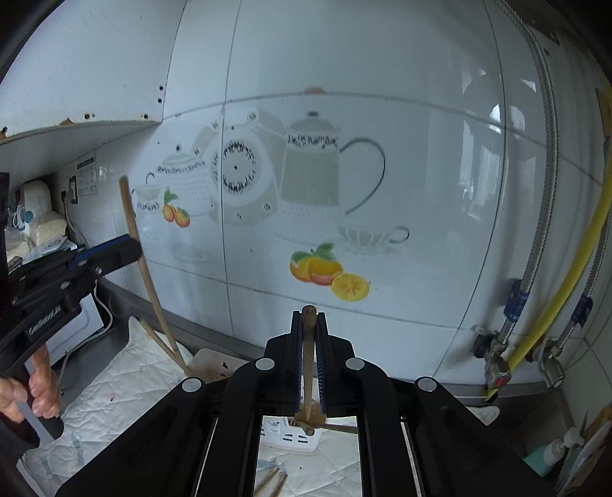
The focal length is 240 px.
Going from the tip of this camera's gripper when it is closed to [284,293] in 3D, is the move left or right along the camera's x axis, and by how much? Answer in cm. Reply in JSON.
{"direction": "left", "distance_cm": 2.8}

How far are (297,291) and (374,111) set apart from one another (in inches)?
9.15

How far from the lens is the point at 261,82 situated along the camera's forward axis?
0.705 ft

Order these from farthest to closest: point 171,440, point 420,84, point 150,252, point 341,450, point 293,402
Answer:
1. point 150,252
2. point 341,450
3. point 420,84
4. point 293,402
5. point 171,440

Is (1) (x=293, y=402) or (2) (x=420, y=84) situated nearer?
(1) (x=293, y=402)

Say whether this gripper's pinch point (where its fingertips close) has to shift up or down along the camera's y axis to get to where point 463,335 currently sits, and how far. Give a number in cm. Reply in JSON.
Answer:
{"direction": "down", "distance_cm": 6.5}

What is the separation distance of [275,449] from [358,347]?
0.217 m

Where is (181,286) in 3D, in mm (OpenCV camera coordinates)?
(-221, 48, 377)

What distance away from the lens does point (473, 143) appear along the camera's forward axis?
0.175 m

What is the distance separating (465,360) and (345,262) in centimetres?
23.8

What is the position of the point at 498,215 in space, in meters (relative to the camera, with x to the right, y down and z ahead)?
(0.213, -0.049, 0.191)

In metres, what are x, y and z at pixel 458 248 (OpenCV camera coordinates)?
(0.169, -0.013, 0.220)

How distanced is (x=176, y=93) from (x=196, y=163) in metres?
0.128

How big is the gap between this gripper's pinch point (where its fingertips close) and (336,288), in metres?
0.159

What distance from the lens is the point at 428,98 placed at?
0.173 metres

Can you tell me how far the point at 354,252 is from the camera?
10.28 inches

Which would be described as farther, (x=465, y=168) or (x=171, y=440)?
(x=465, y=168)

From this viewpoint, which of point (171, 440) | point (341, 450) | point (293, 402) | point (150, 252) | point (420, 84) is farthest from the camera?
point (150, 252)

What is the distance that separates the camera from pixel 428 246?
0.232 m

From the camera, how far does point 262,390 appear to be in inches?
2.60

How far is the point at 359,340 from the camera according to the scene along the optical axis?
0.997ft

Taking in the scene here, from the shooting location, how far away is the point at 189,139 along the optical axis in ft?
0.879

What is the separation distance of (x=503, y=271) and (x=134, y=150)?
1.926 feet

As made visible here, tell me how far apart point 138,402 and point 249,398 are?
460 millimetres

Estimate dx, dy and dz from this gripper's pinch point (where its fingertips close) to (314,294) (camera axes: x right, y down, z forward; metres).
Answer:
(0.011, 0.007, 0.168)

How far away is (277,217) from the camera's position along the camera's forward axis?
273 millimetres
